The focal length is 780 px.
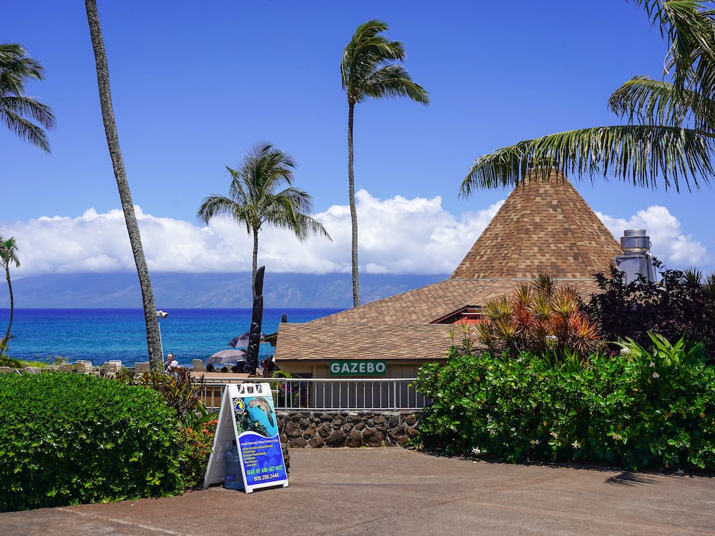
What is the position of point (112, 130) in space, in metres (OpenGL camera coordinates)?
(-4.86, 2.74, -15.54)

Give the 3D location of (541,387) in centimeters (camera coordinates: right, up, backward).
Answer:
(314, -204, -1327)

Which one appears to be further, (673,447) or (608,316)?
(608,316)

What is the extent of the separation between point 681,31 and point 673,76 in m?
1.38

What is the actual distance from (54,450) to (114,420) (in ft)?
2.38

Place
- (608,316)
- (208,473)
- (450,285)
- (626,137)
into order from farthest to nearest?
1. (450,285)
2. (608,316)
3. (626,137)
4. (208,473)

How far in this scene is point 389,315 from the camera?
2330cm

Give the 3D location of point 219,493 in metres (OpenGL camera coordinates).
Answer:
(-1.80, -2.94, -10.17)

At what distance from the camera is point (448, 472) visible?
40.7ft

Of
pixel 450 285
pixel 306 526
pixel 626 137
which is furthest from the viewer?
pixel 450 285

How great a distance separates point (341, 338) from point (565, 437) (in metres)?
7.32

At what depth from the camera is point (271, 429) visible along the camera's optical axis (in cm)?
1099

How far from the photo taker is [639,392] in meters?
12.4

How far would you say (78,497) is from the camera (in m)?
9.19

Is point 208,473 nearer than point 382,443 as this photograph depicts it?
Yes

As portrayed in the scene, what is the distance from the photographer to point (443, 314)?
22.0 meters

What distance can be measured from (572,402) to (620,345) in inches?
65.3

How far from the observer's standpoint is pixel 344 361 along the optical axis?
685 inches

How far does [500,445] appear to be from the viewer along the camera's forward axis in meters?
13.8

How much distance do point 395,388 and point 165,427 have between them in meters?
6.84

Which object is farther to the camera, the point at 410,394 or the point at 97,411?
the point at 410,394

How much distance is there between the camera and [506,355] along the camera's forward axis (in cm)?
1442

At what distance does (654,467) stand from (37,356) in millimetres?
76714
